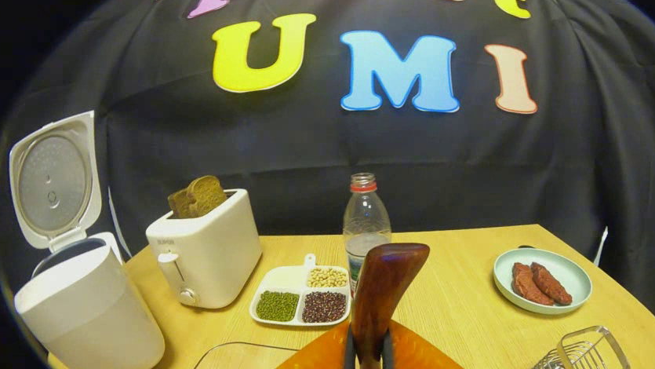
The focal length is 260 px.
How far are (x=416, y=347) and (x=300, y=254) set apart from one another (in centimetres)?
44.8

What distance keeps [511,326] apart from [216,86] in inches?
37.43

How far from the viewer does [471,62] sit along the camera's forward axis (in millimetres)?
598

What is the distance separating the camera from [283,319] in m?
0.313

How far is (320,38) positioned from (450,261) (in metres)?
0.755

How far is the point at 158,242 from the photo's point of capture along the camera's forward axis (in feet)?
1.014

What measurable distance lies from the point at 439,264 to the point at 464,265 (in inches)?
2.02

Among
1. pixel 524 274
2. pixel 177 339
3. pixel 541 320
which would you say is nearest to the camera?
pixel 541 320

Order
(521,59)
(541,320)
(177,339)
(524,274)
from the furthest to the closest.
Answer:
(521,59) → (524,274) → (177,339) → (541,320)

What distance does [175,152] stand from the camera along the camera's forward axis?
0.717m

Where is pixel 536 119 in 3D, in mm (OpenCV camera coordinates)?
(660, -275, 588)

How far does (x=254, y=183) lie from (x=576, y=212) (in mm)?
1047

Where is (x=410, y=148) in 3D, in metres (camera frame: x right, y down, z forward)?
(0.226, -0.116, 0.667)

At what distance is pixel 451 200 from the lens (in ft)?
2.212

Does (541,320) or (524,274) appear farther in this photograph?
(524,274)

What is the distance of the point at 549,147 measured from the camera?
0.592 metres

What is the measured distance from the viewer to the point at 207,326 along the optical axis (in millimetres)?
308

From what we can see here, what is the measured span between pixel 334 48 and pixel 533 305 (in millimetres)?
824

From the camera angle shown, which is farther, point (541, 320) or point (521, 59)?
point (521, 59)

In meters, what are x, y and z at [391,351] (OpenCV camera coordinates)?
(0.027, 0.087, 0.089)

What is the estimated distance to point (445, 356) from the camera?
7.9cm

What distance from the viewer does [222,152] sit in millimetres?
730
